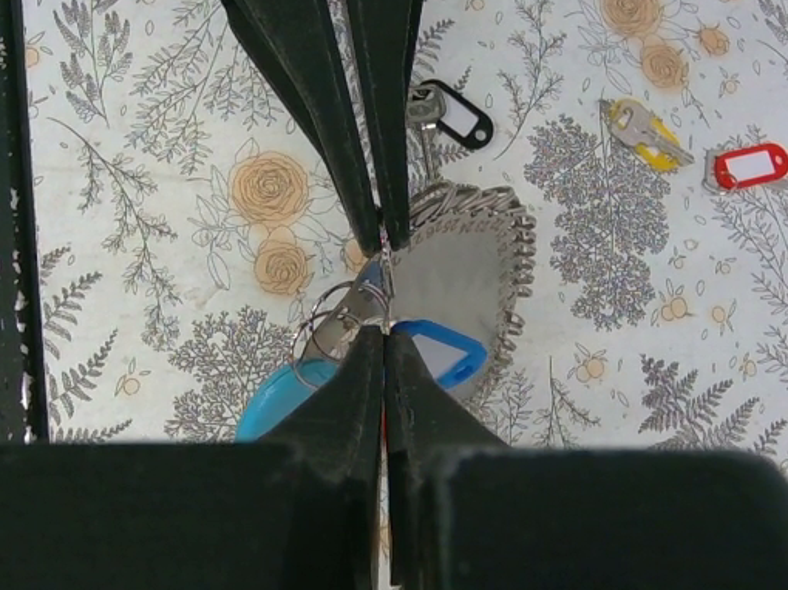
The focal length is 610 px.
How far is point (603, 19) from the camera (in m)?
0.35
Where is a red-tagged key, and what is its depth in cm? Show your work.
Pixel: (759, 164)
Endpoints: (745, 147), (751, 185)
Apparent size = √((751 - 745)² + (185 - 147)²) = 38 px
Real size ≈ 2.2 cm
Depth = focal length · real size / apparent size = 610 · 2.2 / 38 = 35.3 cm
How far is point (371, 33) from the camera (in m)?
0.12
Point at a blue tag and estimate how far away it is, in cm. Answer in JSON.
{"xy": [453, 357], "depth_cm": 17.1}
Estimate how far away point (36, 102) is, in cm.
29.9
